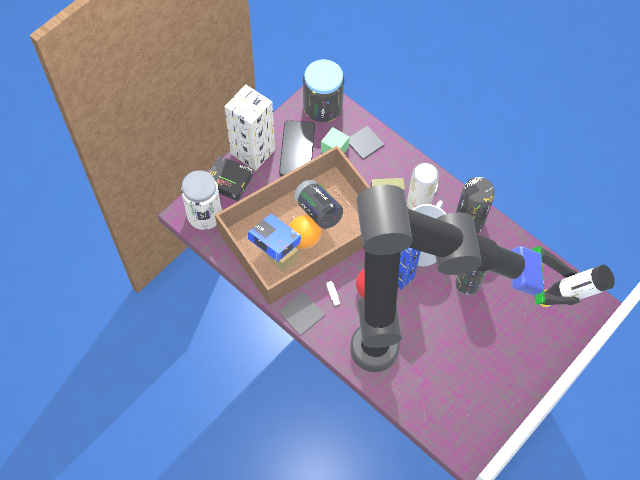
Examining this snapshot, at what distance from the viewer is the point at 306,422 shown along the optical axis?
261.1 cm

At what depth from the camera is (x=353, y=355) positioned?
1.87 m

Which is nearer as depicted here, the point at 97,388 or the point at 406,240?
the point at 406,240

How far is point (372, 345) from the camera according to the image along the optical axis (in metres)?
1.77

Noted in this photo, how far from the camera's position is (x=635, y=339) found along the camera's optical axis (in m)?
2.73

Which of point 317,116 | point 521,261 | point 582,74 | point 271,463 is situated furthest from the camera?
point 582,74

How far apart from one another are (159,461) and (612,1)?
2.11 metres

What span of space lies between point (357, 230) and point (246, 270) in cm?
24.9

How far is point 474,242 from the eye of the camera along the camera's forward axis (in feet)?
5.05

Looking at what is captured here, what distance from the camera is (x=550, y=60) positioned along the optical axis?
315.5 cm

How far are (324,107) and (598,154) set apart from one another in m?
1.25

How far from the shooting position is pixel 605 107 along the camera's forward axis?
307.5 cm

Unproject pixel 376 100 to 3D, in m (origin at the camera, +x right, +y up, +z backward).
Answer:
(0.180, 0.445, -3.077)

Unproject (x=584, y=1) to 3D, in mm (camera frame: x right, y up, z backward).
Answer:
(896, 808, -3265)

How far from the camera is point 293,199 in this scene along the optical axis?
2.05 m

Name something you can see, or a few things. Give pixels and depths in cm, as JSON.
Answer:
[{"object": "block", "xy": [335, 140], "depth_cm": 206.9}, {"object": "jar", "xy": [318, 204], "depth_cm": 192.0}]

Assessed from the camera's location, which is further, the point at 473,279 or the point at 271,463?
the point at 271,463

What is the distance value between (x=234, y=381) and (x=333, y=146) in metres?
0.88
